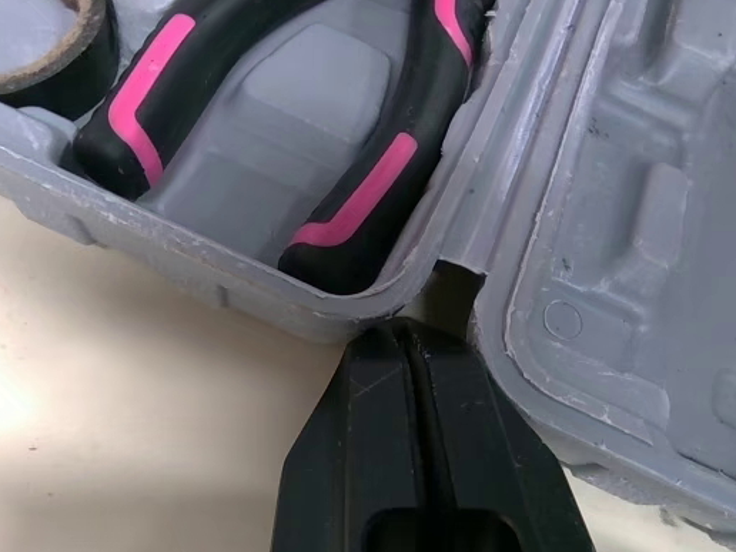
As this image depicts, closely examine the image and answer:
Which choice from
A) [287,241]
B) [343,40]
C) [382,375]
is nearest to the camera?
[382,375]

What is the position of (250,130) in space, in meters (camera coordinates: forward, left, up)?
(0.105, 0.022, 0.027)

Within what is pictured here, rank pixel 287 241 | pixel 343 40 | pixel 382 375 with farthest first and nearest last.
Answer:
pixel 343 40, pixel 287 241, pixel 382 375

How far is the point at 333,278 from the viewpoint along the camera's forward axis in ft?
0.286

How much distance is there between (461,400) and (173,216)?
0.188 ft

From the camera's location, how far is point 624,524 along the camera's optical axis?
0.094 meters

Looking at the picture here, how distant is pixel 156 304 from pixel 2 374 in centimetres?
2.6

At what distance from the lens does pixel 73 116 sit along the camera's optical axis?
96mm

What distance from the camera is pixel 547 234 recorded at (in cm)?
9.2

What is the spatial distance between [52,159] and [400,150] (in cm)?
5.5

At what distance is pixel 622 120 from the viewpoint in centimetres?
12.2

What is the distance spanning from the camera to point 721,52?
13.1 cm

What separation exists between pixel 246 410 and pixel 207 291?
20mm

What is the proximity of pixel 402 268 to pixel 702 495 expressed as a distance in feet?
0.169

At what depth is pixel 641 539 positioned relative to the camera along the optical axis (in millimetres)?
94

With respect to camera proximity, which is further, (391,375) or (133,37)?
(133,37)

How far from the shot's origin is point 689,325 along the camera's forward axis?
10.7 centimetres

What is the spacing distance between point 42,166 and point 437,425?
6.4cm

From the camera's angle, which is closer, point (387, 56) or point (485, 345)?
point (485, 345)

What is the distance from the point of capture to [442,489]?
0.058 m

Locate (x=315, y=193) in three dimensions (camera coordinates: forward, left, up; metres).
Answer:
(0.102, 0.009, 0.015)

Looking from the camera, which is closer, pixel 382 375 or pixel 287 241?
pixel 382 375

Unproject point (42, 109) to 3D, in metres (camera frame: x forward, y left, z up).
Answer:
(0.088, 0.052, 0.027)
